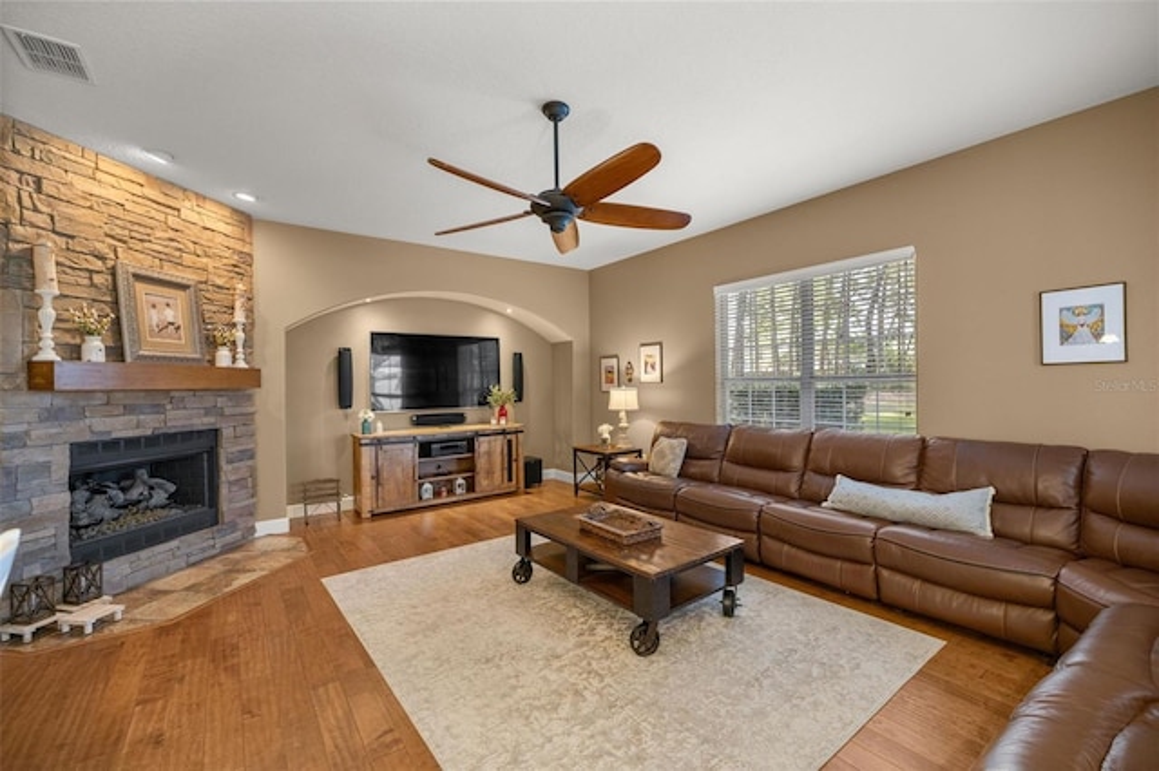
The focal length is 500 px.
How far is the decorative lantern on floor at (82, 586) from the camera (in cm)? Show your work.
Edges: (82, 563), (81, 605)
Actual size ≈ 25.1 cm
Size in the image = √((82 − 81)² + (605 − 563)²) = 42 px
Depth = focal length × actual size / size in the image = 500 × 25.1 / 42 = 298.8 cm
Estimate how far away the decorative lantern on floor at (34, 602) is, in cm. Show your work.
Edges: (31, 576), (31, 623)
Actual size ≈ 25.8 cm
Size in the image = 623 − 576 = 47 px
Depth = focal length × actual size / size in the image = 500 × 25.8 / 47 = 274.5 cm
